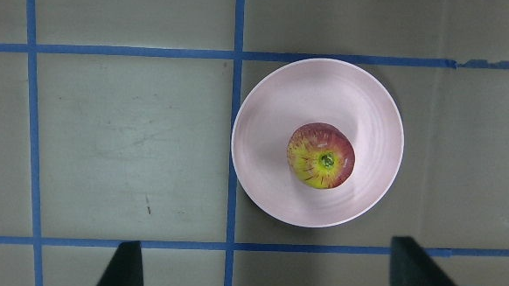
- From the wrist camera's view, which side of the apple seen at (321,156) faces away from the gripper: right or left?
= right
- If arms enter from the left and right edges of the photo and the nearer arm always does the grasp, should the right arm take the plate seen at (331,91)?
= yes
